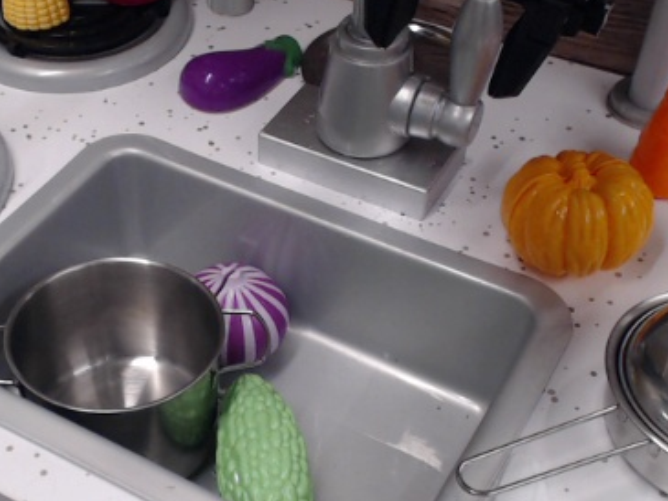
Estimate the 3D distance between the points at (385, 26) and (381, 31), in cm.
0.4
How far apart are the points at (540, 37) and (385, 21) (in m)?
0.07
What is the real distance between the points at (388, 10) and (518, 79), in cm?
5.9
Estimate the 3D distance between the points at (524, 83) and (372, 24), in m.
0.07
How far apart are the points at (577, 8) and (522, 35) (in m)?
0.02
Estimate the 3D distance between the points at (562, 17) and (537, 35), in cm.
1.1
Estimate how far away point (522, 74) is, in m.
0.42
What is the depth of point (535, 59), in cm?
41.6
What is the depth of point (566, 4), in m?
0.40
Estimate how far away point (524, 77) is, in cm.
42.5
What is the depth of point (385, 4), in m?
0.44
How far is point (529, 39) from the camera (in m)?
0.41
